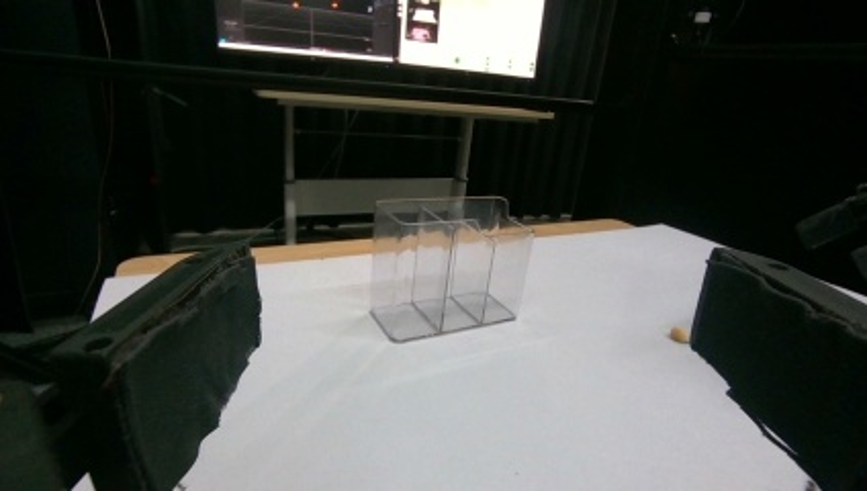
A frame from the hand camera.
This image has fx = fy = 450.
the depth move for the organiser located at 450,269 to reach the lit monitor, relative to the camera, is farther
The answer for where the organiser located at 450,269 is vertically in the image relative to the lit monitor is down.
